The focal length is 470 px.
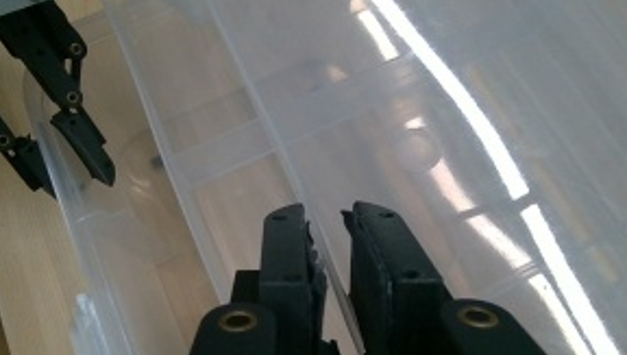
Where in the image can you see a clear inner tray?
(264, 144)

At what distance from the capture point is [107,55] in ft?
1.137

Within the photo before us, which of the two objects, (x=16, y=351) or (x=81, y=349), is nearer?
(x=81, y=349)

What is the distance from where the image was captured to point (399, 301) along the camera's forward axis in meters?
0.075

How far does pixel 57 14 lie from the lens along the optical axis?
206mm

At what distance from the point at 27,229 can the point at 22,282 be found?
0.035m

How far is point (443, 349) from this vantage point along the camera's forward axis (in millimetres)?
68

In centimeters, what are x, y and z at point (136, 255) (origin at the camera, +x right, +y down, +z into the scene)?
(-11.3, 5.0, 29.1)

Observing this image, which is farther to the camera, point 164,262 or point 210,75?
point 210,75

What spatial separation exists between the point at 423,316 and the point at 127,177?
27.6 cm

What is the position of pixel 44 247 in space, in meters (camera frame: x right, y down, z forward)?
(-0.174, 0.045, 0.293)

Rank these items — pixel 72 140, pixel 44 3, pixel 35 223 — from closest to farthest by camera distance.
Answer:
pixel 44 3, pixel 72 140, pixel 35 223

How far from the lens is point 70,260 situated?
291 mm

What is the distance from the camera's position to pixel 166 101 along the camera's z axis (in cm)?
32.4

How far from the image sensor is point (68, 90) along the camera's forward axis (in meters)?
0.217

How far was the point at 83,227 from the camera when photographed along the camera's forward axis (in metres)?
0.202

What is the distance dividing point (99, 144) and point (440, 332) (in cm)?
20.6

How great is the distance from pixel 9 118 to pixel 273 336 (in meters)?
0.343
